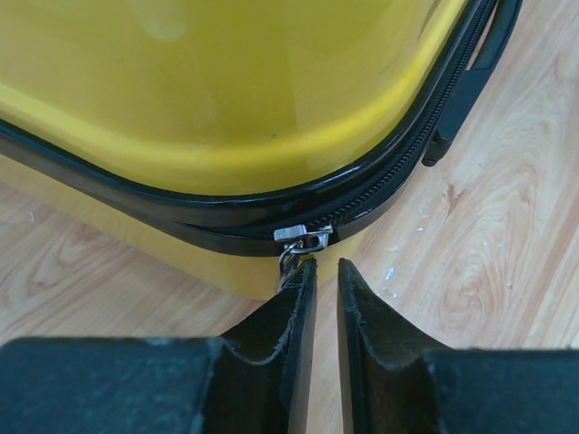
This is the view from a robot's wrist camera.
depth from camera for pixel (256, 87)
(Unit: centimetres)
8.8
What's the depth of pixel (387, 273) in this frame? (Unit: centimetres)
23.7
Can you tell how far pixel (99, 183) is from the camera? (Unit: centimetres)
11.7
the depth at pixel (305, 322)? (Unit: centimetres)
10.1
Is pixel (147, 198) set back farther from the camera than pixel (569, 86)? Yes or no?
No
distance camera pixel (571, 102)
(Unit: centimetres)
30.4
